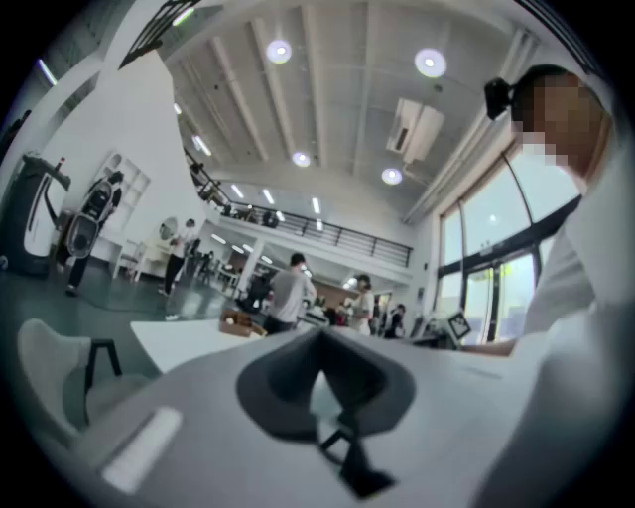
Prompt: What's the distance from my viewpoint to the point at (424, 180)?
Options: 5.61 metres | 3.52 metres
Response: 3.52 metres

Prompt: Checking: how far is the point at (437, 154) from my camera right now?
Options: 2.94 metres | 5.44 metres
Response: 2.94 metres

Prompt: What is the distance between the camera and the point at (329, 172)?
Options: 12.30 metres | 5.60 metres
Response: 5.60 metres

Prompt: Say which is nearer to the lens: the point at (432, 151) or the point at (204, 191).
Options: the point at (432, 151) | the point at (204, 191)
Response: the point at (432, 151)

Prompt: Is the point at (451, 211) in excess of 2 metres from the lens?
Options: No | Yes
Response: Yes

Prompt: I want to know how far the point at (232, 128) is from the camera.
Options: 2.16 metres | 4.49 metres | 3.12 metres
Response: 4.49 metres

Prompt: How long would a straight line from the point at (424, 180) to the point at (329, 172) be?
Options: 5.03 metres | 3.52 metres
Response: 3.52 metres

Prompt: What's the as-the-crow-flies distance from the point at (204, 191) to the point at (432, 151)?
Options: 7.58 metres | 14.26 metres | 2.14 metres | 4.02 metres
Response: 7.58 metres

